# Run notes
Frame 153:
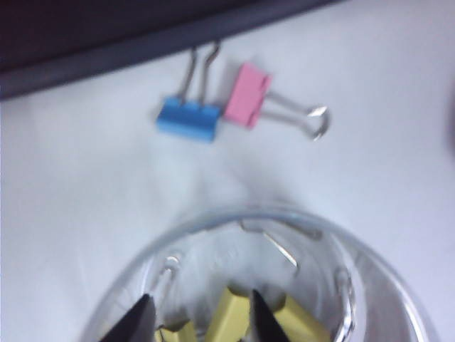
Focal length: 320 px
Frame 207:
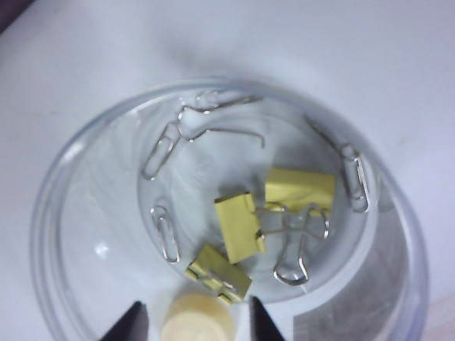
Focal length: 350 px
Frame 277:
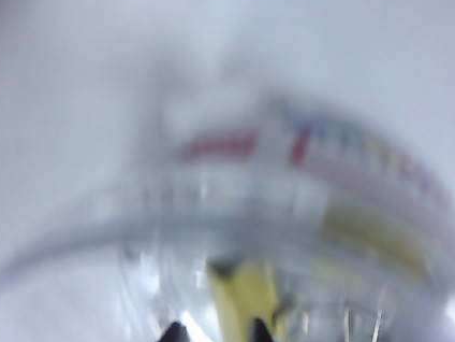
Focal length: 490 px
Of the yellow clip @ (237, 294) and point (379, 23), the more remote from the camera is the yellow clip @ (237, 294).
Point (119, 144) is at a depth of 13.2 centimeters.
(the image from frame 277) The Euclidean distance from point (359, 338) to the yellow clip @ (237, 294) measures 3.4 centimeters.
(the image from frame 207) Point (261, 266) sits 15.4 centimeters from the camera.
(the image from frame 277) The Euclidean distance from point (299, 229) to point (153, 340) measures 6.0 centimeters.
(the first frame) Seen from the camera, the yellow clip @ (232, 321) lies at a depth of 14.1 centimeters.
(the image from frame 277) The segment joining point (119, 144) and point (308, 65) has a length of 5.5 centimeters.
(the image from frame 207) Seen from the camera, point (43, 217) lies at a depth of 15.5 centimeters.
